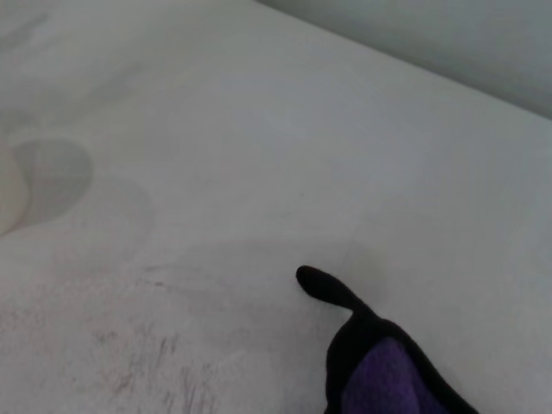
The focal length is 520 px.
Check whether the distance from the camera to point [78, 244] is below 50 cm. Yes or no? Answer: Yes.
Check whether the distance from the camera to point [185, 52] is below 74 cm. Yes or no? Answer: Yes.
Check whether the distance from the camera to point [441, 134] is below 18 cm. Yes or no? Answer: No.
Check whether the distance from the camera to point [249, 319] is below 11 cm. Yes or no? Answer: No.
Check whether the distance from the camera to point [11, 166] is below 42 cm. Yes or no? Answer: Yes.
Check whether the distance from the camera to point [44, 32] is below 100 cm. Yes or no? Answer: Yes.
